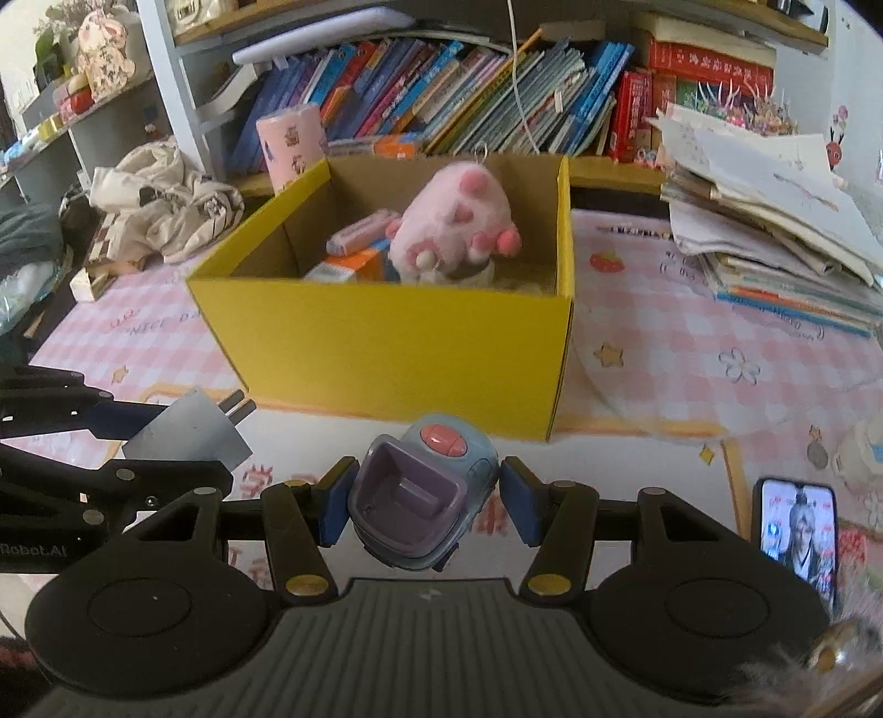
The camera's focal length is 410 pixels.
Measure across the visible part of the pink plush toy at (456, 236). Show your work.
Actual size: about 8.7 cm
Edges: (415, 197), (492, 270)
Size in pixels = sqrt((492 - 415)^2 + (270 - 197)^2) = 106 px
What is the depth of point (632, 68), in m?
0.404
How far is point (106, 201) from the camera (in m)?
0.464
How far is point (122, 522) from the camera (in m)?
0.098
